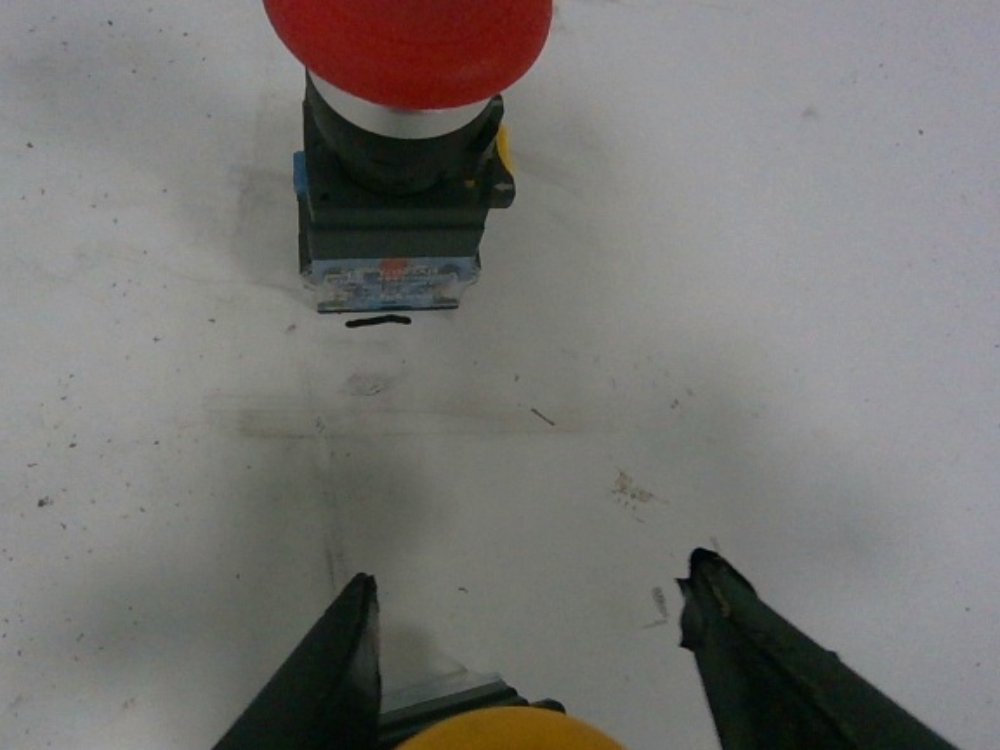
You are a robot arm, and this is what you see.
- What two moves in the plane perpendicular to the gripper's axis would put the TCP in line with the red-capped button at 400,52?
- left: 14 millimetres and up: 67 millimetres
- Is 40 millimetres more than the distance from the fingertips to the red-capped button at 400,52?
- no
